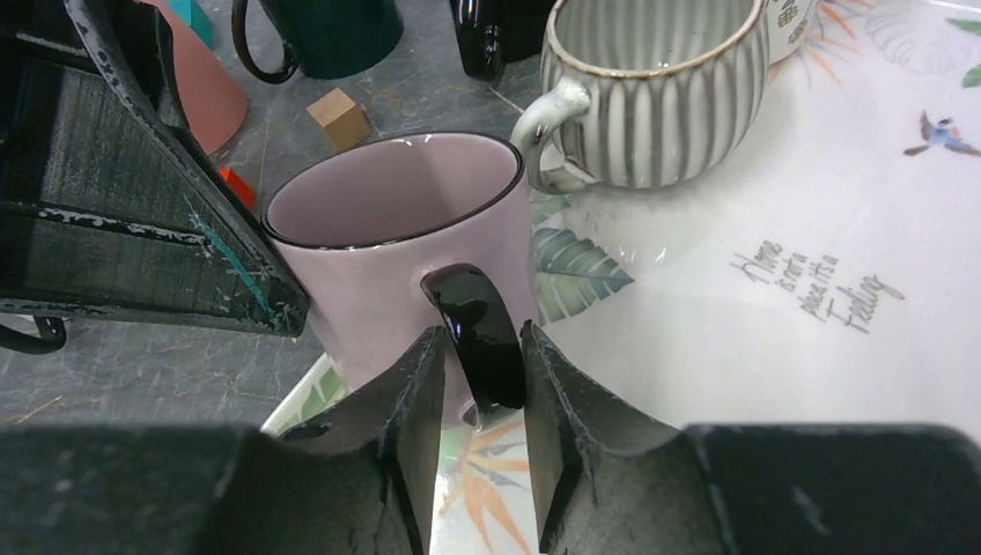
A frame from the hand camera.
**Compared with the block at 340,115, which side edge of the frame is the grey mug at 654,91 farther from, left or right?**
left

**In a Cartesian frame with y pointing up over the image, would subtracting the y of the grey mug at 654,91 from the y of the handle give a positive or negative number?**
negative

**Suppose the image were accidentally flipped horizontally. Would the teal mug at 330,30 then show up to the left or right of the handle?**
right

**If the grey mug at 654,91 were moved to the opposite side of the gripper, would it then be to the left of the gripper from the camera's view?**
yes

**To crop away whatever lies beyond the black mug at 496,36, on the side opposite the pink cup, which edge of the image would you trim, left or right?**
right

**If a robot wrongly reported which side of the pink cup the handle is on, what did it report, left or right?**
left

